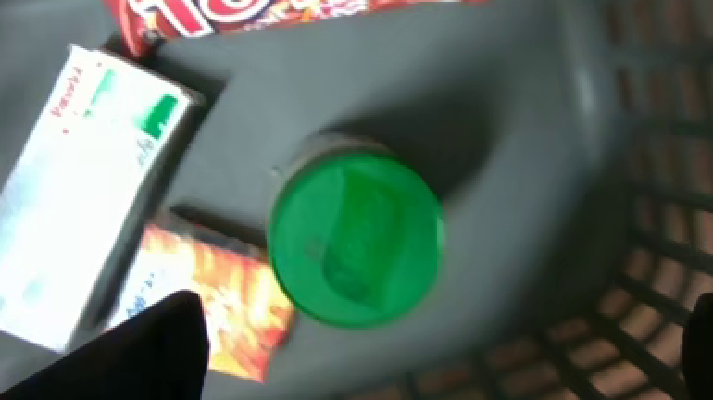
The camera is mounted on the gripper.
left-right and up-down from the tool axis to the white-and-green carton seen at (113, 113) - Left: 5.4 inches, then down: 1.5 inches.
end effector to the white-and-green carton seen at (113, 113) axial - 6.1 inches.
